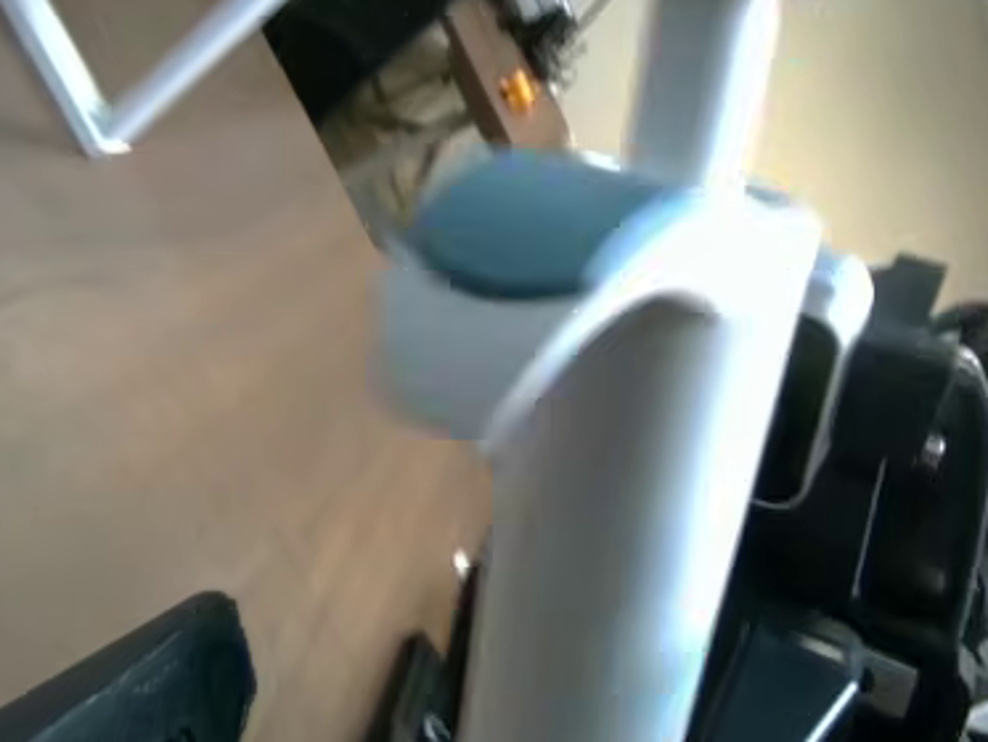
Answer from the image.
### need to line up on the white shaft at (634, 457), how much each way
Right: 0.003 metres and up: 0.028 metres.

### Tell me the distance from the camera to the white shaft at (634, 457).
0.081 metres.

